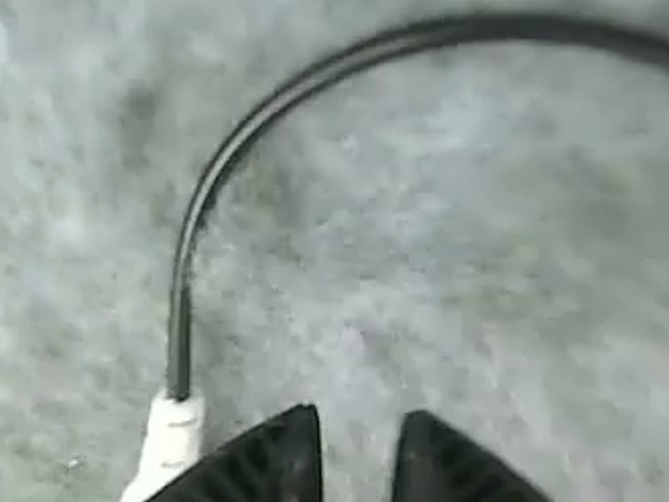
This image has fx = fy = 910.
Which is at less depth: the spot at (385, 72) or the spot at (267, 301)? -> the spot at (385, 72)
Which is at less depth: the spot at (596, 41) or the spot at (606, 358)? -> the spot at (596, 41)
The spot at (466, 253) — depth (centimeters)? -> roughly 13.9 centimeters
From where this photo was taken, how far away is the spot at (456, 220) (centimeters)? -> roughly 13.7 centimeters
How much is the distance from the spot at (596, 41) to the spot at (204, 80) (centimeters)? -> roughly 5.4 centimeters
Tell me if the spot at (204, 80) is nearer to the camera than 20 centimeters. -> yes
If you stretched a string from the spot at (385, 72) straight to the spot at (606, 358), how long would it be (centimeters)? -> roughly 5.9 centimeters
